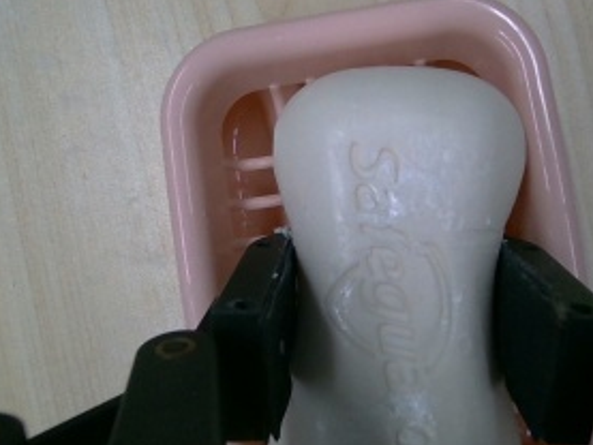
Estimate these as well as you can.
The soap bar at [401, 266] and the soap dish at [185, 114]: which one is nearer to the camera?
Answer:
soap bar
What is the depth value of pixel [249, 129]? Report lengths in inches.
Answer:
4.5
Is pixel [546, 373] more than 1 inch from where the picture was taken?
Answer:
yes
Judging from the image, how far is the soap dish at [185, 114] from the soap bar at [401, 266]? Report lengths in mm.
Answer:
61
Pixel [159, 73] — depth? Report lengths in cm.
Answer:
14.1
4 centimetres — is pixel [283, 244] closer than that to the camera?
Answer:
no
